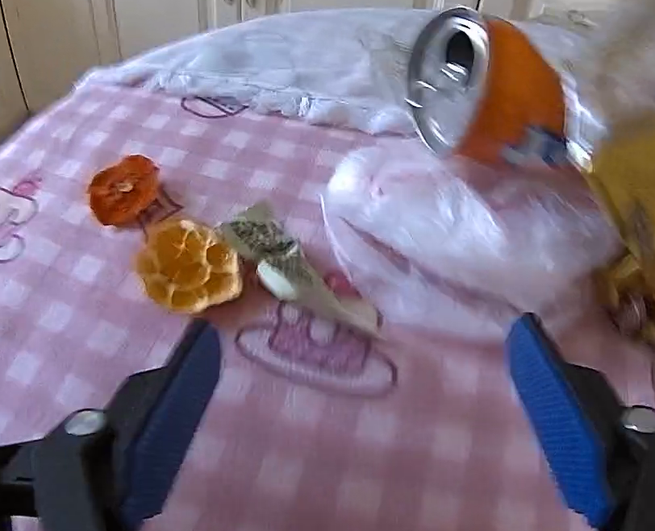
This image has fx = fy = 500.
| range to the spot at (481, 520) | 12.9 cm. |
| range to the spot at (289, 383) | 15.7 cm. |
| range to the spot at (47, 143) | 22.7 cm. |
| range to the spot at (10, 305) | 16.4 cm. |
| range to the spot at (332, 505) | 13.2 cm. |
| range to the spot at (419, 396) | 15.6 cm. |
